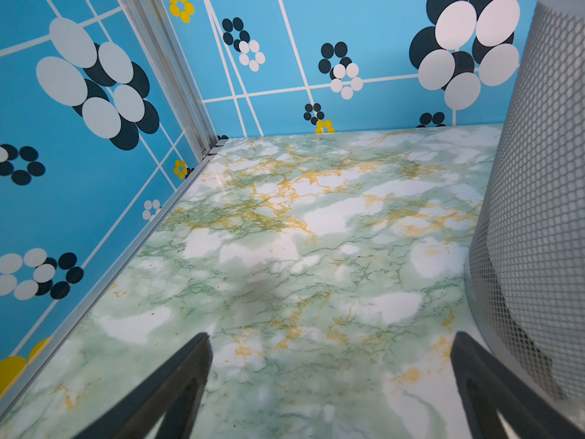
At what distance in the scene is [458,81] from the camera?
13.56 inches

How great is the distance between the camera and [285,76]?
1.337ft

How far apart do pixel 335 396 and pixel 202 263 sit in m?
0.17

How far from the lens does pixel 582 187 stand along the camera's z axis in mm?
75

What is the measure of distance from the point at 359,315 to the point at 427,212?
135 millimetres

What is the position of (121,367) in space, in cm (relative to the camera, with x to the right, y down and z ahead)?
(-12.7, 10.4, 21.2)

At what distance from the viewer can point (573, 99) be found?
70 millimetres

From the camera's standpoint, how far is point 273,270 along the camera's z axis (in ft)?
0.80

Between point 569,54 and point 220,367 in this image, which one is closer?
point 569,54

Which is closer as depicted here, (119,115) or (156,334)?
(156,334)

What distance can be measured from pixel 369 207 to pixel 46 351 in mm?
318

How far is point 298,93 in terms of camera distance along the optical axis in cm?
42.0

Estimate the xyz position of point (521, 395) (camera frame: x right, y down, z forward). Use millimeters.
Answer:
(60, 44, 59)

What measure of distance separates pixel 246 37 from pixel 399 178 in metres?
0.32

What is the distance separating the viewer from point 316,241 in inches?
10.07

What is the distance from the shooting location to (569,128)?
0.07m

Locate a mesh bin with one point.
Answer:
(570, 189)

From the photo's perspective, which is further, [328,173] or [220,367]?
[328,173]
